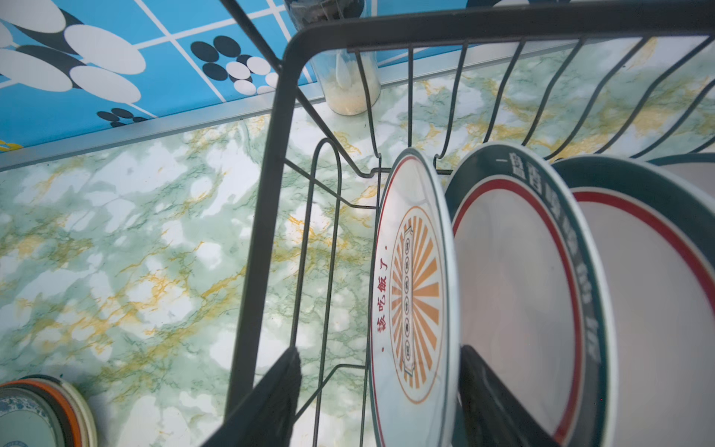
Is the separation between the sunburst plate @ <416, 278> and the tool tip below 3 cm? Nope
